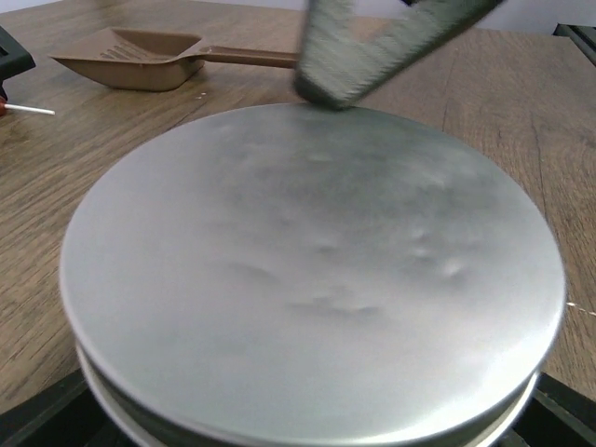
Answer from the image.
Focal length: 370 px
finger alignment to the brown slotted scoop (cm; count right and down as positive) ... (-14.7, -7.0)
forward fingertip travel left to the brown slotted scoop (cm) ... 21.6
